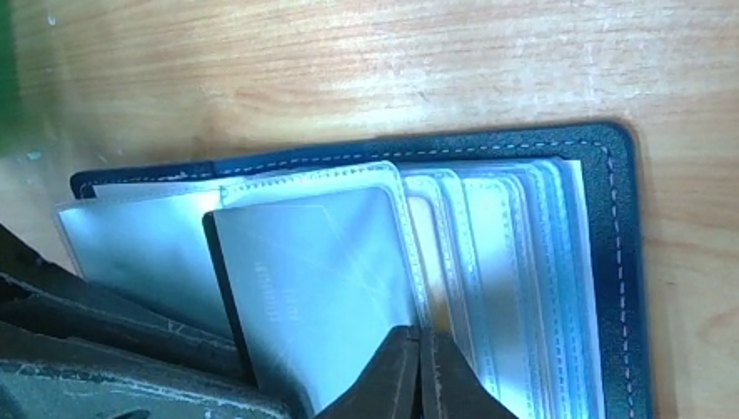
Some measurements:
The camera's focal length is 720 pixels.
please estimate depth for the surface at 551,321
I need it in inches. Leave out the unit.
5.5
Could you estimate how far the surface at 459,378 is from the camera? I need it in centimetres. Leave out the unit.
11.0
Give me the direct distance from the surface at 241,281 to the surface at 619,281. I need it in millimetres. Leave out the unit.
89
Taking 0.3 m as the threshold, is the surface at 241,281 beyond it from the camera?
No.
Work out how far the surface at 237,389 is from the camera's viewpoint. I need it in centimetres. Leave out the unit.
16.8
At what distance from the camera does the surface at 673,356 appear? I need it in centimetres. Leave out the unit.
13.3
